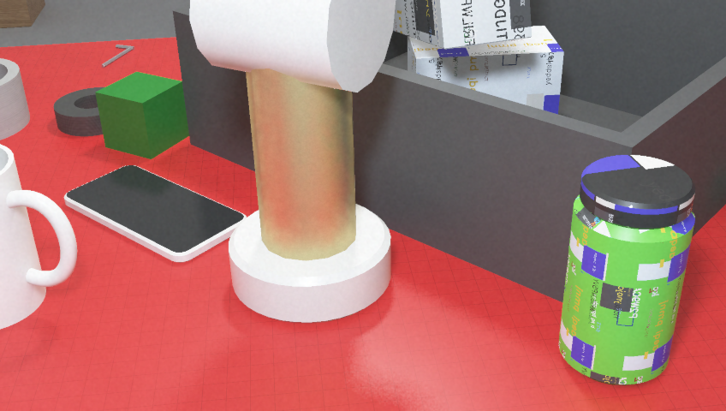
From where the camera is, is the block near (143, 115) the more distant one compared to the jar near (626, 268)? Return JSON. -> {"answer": true}
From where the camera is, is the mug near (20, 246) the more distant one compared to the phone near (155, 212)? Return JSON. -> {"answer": false}
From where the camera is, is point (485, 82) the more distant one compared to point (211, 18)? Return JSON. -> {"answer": true}
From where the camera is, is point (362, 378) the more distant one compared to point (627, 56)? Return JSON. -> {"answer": false}
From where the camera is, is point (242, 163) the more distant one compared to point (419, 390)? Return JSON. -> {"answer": true}
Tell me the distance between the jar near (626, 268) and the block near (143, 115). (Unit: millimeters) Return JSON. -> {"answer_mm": 437}
